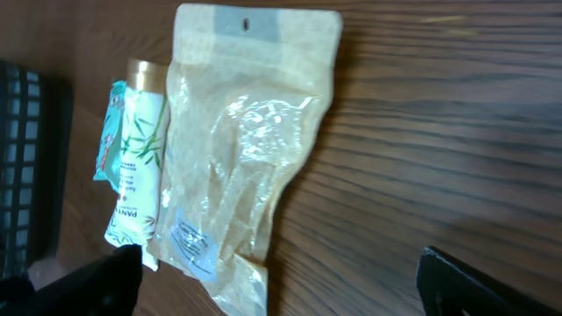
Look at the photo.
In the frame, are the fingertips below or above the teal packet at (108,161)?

below

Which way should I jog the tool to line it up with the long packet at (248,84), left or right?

left

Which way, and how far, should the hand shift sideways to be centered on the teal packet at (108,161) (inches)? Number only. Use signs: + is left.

7.0

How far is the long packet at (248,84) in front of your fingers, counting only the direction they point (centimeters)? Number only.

12.5

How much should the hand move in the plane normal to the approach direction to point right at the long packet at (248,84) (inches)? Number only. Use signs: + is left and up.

(0.8, 1.4)

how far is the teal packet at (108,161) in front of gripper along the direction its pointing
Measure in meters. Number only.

0.190

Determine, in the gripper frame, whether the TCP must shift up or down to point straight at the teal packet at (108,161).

down

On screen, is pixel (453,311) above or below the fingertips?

below

